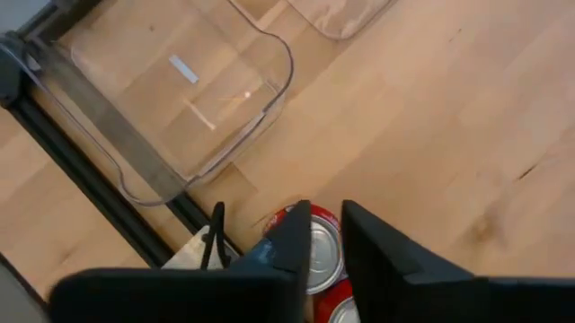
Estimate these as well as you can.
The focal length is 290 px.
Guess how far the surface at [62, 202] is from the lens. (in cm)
31.8 centimeters
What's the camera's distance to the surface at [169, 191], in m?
0.314 meters
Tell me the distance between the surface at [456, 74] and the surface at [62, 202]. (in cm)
46.6 centimeters
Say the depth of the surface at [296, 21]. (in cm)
33.0 centimeters
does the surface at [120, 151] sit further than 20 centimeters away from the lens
yes
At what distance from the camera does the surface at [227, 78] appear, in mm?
324 millimeters
